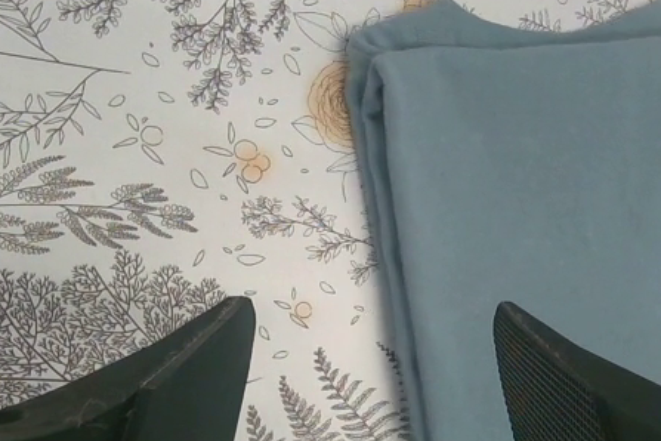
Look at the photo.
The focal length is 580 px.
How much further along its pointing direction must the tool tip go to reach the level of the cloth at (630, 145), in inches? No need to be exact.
6 in
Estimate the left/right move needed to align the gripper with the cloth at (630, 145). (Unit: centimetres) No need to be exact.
13 cm to the right
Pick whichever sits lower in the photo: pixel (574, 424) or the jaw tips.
pixel (574, 424)
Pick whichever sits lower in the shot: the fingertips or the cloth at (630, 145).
the fingertips
